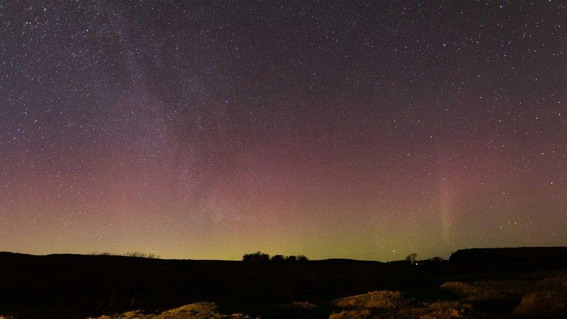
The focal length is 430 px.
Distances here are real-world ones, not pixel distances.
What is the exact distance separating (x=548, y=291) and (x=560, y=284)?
5205mm

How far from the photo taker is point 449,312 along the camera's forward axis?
1205 cm

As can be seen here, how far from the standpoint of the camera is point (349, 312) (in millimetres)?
14109

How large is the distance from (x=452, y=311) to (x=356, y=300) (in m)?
6.19

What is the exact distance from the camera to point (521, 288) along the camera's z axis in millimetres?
19688

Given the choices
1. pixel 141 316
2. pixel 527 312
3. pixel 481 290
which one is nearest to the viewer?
pixel 527 312

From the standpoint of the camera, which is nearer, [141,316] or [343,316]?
[343,316]

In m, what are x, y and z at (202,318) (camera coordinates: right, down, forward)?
(-2.86, 5.61, 15.26)

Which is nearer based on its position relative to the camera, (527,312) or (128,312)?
(527,312)

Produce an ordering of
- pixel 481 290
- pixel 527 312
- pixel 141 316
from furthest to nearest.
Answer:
pixel 481 290
pixel 141 316
pixel 527 312

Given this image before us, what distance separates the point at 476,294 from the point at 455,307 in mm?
6315

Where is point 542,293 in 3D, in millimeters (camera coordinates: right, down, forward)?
(7616, 3932, 12742)

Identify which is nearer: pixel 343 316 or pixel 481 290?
pixel 343 316

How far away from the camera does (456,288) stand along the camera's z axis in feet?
67.8

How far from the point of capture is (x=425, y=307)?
49.1 ft

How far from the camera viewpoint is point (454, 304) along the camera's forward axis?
45.4 feet

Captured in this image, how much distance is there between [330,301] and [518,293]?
7.84 meters

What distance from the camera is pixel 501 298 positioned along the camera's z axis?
15.0 m

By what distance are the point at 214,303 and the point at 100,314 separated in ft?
21.2

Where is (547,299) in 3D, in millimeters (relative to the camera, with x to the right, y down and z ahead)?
(7460, 3956, 12234)

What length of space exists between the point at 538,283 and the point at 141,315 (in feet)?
56.2

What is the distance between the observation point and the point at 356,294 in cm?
2631

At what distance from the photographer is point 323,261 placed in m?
73.4
